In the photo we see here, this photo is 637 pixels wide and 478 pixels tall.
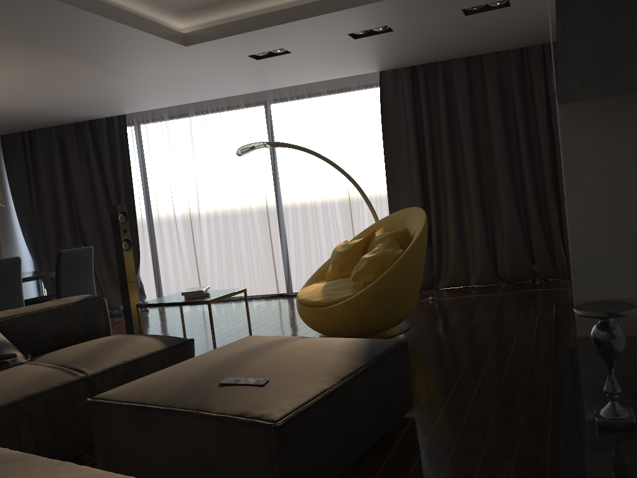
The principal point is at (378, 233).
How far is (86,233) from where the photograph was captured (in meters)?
7.34

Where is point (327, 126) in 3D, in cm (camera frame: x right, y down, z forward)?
(-63, -132, 673)

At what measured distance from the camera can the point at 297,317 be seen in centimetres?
558

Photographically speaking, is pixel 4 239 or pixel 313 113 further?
pixel 4 239

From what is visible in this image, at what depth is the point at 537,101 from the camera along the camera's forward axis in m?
5.73

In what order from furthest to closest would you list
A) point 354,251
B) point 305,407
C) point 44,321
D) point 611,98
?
point 354,251 > point 44,321 > point 611,98 > point 305,407

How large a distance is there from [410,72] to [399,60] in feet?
1.39

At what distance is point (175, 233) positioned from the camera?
7310mm

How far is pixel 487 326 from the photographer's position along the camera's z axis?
14.4 feet

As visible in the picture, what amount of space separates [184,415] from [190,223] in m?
5.52

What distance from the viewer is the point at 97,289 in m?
7.39

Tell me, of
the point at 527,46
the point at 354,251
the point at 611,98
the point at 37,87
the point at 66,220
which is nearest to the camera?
the point at 611,98

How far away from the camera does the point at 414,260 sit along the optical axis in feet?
13.4

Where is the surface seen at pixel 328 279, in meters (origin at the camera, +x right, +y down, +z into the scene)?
(-0.45, 0.41, 4.94)

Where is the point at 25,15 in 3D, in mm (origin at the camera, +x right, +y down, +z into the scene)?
(-2242, -1385, 3473)

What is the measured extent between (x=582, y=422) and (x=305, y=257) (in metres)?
5.05

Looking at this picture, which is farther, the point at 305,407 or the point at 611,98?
the point at 611,98

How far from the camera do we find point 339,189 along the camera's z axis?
6.73 meters

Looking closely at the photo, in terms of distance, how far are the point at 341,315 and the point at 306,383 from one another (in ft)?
6.02

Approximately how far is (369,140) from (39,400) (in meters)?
4.77

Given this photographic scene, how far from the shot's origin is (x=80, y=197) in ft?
24.0

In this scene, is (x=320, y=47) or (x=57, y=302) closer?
(x=57, y=302)

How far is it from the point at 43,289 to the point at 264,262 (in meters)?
3.56
